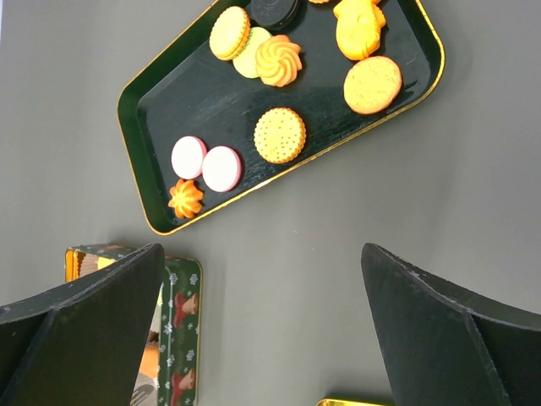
I need the width of the orange patterned cookie at [279, 63]. Reply in plain English.
=> Maybe 1.5 in.
Depth estimate for the round orange cookie at [373, 84], please. Reply in plain English.
=> Roughly 9.8 in from the viewpoint.
